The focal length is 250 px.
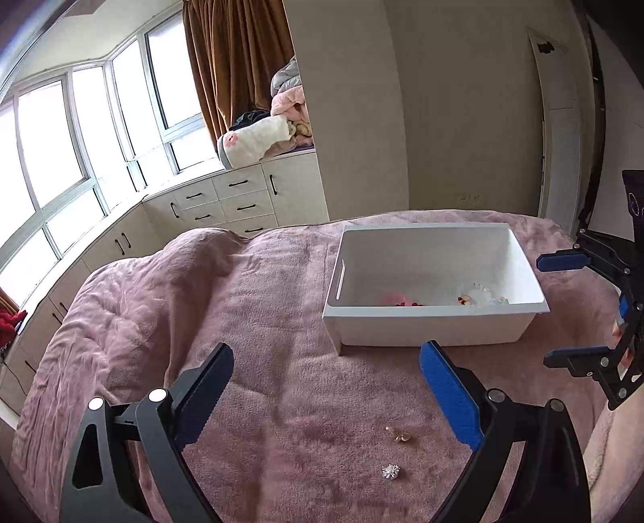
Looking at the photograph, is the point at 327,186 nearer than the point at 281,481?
No

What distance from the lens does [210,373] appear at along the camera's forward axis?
0.09 meters

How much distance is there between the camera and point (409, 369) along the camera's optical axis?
30.7cm

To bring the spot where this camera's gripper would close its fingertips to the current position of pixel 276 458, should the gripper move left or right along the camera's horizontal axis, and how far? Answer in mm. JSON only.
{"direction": "left", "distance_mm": 58}

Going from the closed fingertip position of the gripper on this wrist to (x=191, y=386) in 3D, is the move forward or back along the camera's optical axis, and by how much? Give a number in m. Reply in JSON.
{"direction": "back", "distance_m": 0.055}

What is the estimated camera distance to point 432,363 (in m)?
0.10

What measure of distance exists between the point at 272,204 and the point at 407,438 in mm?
1474

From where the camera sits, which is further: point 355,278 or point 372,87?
point 372,87

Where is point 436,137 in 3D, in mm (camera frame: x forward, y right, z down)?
(911, 511, -639)

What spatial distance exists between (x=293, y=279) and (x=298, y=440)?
11.59 inches

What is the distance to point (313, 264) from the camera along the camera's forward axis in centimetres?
50.6

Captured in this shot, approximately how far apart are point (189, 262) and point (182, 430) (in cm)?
51.9

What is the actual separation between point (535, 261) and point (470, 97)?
886 millimetres

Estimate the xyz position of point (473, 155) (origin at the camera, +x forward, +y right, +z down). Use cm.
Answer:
(93.7, 72.7, -59.3)

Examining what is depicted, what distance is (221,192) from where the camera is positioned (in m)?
1.44

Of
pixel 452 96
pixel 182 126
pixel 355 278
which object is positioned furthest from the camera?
pixel 182 126

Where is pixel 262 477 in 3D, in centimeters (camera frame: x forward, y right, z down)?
(21.9, -7.5, 24.2)

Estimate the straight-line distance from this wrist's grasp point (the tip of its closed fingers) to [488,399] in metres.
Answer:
0.09

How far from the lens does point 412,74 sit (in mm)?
724

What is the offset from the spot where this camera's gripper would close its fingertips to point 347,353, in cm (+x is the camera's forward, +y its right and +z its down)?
(22.2, 3.5, 7.7)

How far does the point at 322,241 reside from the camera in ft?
1.84

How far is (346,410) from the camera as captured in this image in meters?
0.28

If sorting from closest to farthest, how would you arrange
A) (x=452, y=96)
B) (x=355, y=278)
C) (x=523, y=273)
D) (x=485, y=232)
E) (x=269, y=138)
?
1. (x=523, y=273)
2. (x=485, y=232)
3. (x=355, y=278)
4. (x=452, y=96)
5. (x=269, y=138)

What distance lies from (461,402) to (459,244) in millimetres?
358

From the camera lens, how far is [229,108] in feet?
4.57

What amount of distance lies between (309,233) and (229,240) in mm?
218

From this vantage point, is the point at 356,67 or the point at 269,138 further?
the point at 269,138
